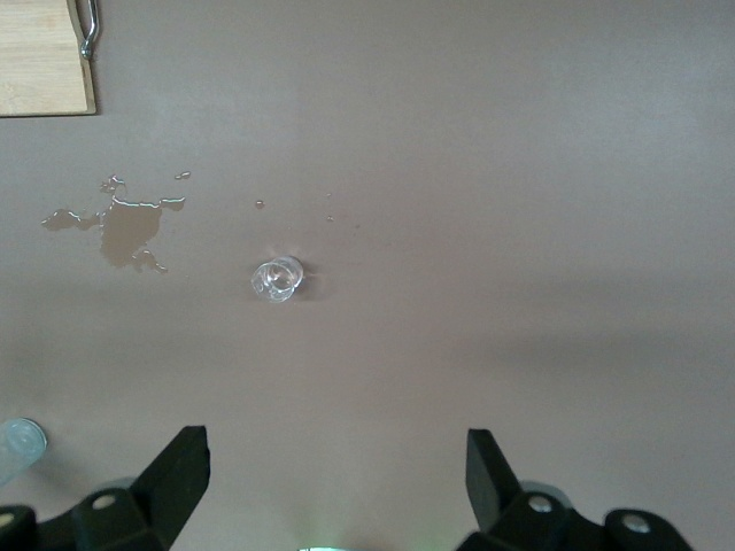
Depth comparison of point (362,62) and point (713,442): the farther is point (713,442).
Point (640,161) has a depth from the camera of 51.7 centimeters.
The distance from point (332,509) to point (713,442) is 53.4 centimeters.
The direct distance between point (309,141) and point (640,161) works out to 39.1 centimeters.
